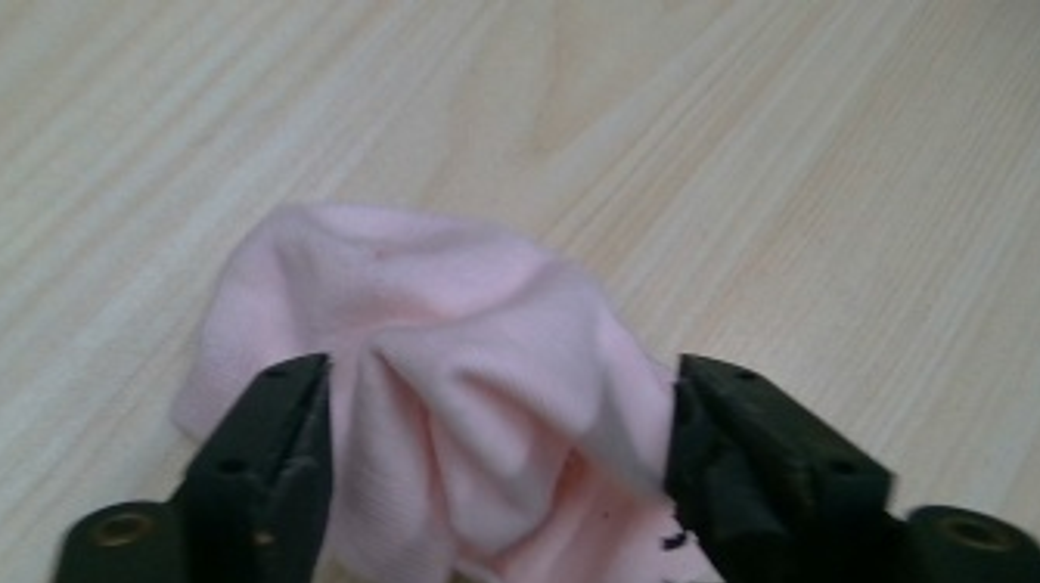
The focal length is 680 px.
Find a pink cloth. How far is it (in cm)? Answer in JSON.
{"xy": [504, 395], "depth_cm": 8.9}
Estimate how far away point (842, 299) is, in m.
0.159
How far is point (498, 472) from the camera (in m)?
0.091
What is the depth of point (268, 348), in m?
0.111
